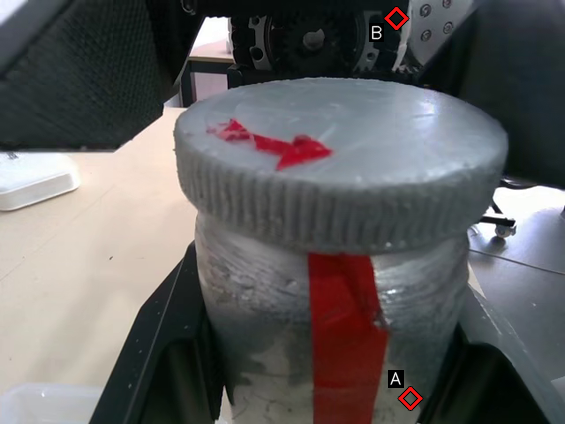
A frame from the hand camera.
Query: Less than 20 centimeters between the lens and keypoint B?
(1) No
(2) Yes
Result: 2
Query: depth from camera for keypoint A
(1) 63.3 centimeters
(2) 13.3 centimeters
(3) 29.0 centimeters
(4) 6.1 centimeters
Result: 4
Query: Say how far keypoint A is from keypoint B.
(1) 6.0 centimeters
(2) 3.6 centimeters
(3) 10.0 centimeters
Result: 3
